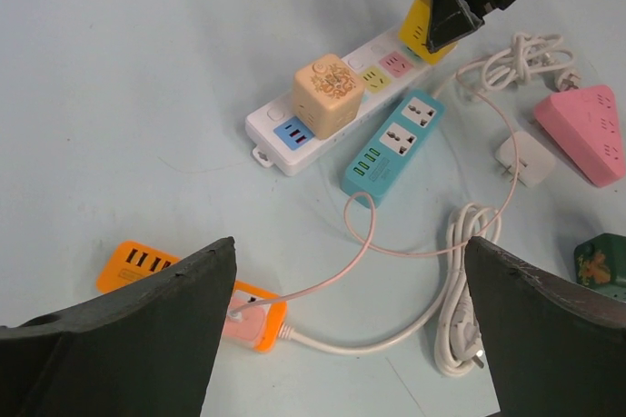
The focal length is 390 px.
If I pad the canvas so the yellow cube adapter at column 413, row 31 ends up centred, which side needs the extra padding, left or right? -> right
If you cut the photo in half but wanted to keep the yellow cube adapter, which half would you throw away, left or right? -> left
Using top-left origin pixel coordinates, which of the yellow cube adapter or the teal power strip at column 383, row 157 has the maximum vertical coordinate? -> the teal power strip
